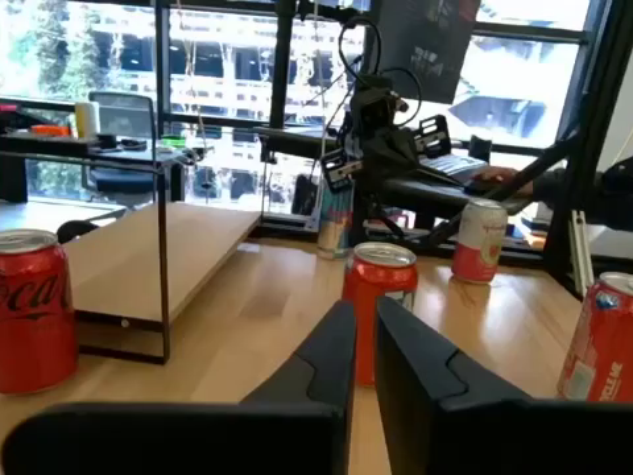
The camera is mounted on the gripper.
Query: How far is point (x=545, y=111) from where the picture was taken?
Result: About 299.2 centimetres from the camera.
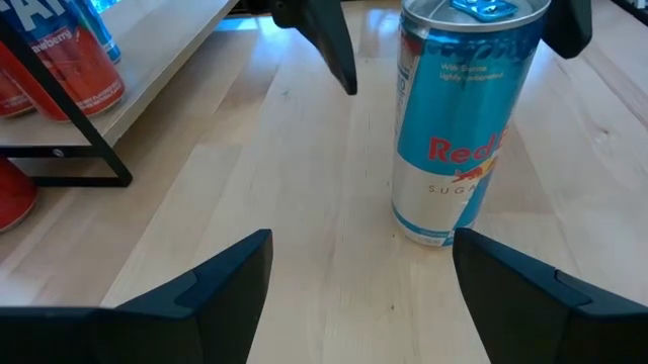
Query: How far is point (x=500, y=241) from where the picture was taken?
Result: About 20.2 centimetres from the camera.
